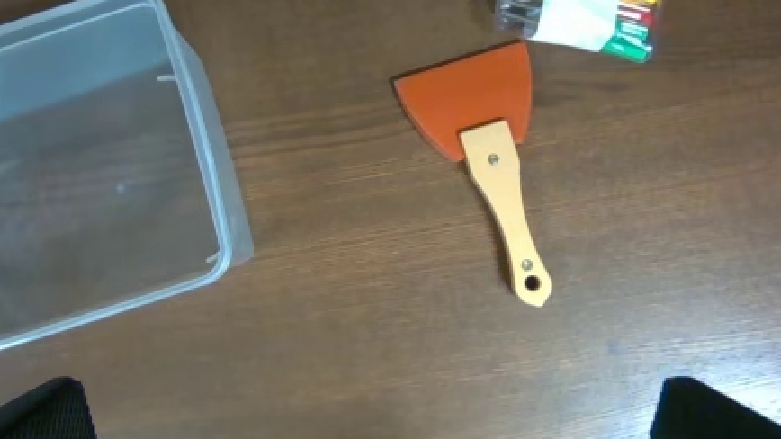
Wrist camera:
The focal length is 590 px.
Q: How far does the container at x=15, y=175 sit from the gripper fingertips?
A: I'd put it at 447 mm.
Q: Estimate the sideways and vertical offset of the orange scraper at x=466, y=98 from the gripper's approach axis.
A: Move the gripper 72 mm right and 40 mm down.
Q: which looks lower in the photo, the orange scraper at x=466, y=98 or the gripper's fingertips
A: In the photo, the gripper's fingertips appear lower than the orange scraper at x=466, y=98.
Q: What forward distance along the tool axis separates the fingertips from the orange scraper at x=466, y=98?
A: Still 339 mm.
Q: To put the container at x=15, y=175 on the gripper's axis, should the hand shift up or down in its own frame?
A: In the gripper frame, the vertical direction toward the container at x=15, y=175 is down.
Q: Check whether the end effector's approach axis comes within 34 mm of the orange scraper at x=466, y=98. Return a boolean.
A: False
